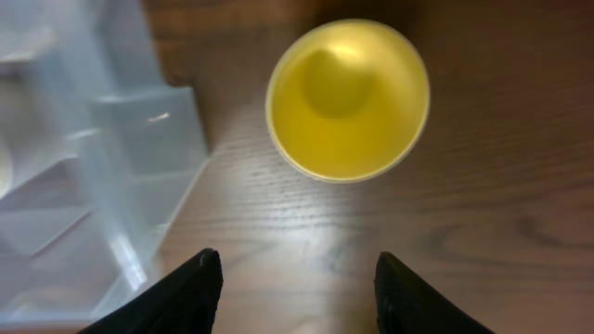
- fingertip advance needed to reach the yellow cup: 0.15 m
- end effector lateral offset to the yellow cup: right by 0.04 m
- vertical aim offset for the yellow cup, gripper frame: up by 0.03 m
